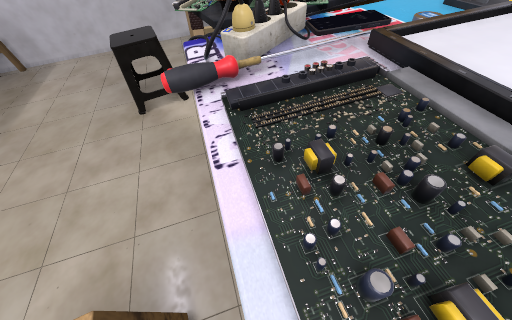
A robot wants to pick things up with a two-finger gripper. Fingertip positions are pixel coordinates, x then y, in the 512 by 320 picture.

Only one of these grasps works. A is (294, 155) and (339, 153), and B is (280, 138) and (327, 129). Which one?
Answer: A

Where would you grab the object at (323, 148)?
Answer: [[298, 166], [340, 159]]

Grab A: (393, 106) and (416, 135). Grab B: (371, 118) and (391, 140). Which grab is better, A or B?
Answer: A

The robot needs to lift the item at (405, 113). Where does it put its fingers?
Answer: [[389, 122], [419, 118]]

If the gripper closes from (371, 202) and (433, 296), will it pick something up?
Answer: No

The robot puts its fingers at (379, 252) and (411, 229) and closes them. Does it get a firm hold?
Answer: Yes

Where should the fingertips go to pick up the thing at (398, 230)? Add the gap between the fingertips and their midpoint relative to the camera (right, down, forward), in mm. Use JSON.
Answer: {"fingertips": [[377, 250], [417, 234]], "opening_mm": 30, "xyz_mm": [90, 52, 133]}

